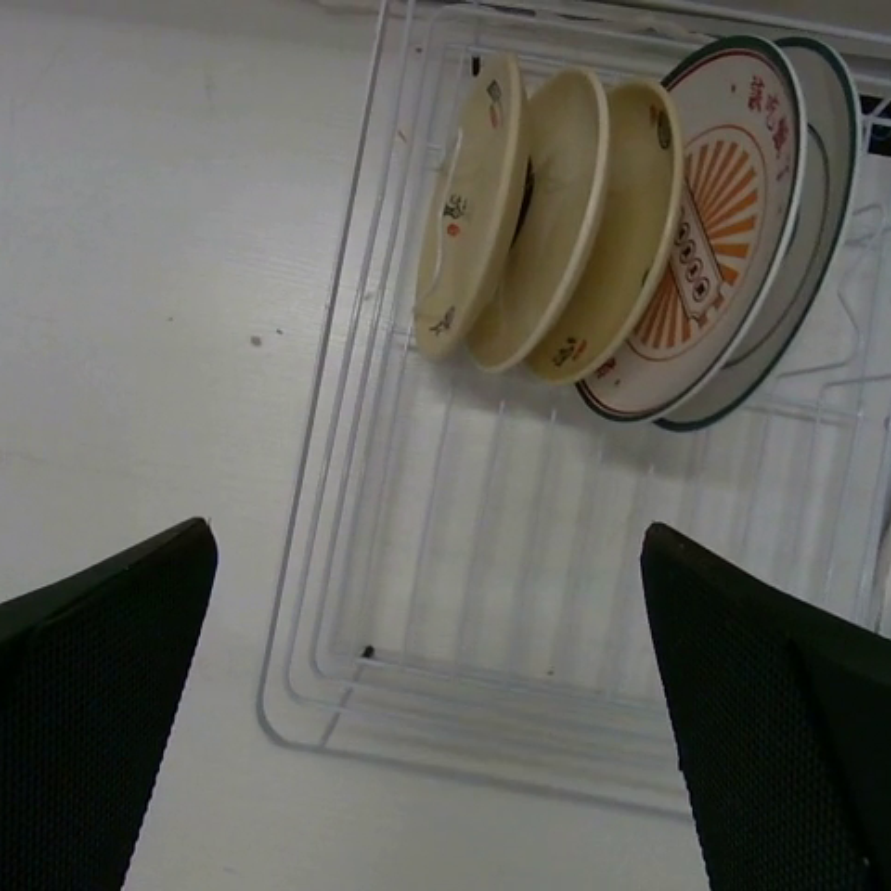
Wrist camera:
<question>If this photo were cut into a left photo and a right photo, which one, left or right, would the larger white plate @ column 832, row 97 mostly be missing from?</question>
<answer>left</answer>
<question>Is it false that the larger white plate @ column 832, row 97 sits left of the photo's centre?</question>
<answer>yes</answer>
